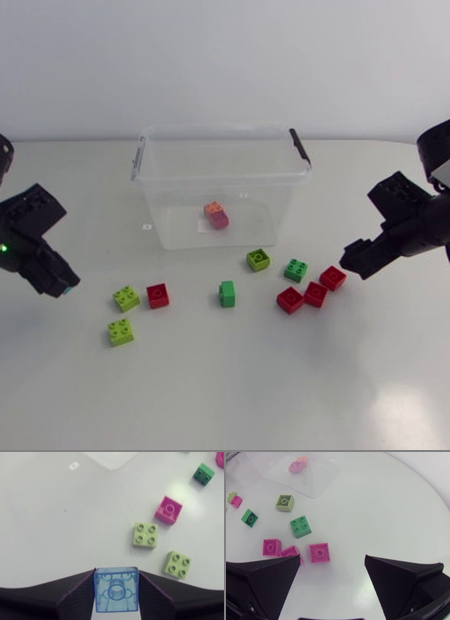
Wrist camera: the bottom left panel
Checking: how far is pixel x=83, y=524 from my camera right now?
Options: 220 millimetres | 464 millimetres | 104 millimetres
220 millimetres
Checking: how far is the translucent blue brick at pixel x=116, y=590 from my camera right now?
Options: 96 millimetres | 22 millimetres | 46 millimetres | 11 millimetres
96 millimetres
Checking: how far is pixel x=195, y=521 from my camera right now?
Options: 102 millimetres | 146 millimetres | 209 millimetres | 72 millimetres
209 millimetres
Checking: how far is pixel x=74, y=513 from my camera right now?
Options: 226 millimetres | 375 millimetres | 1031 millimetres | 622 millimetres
226 millimetres
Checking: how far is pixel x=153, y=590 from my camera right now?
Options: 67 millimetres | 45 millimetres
67 millimetres
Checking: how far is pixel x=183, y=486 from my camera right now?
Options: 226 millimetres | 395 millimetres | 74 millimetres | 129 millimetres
226 millimetres
